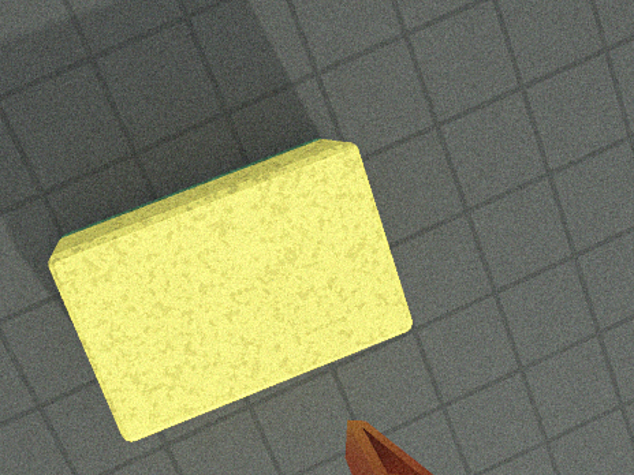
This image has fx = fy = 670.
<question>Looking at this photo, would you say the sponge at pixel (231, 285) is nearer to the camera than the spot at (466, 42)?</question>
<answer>Yes.</answer>
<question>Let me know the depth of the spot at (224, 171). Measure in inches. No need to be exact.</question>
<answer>It's roughly 9 in from the lens.</answer>
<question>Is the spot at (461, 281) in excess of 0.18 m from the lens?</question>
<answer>Yes.</answer>
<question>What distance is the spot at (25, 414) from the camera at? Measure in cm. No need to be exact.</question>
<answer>The spot at (25, 414) sits about 23 cm away.</answer>
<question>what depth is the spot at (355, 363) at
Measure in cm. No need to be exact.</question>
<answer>Looks like 26 cm.</answer>
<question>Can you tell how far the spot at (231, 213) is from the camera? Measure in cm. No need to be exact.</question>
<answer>The camera is 20 cm from the spot at (231, 213).</answer>
